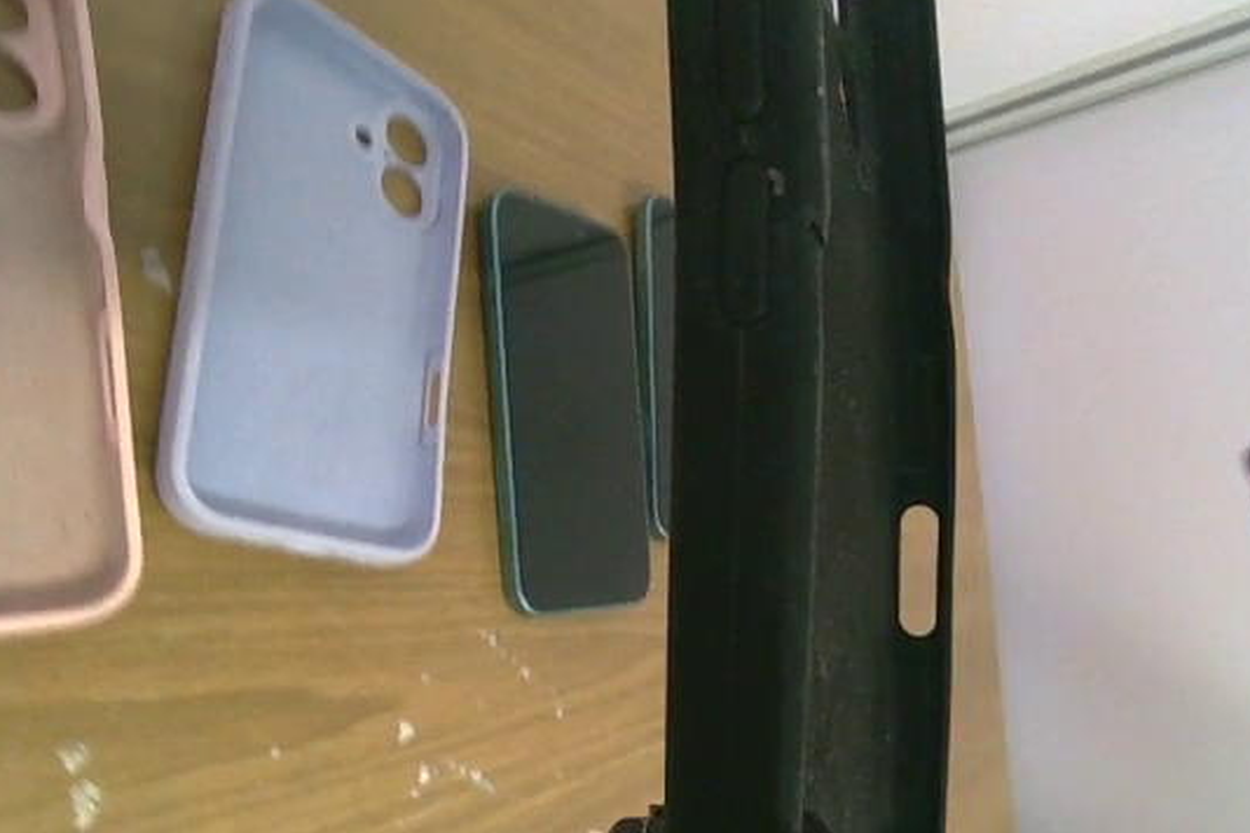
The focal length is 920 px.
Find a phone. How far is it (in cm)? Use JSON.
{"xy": [562, 342], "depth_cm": 32.8}
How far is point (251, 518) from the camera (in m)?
0.229
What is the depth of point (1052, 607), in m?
0.784
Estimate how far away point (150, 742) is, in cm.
21.0
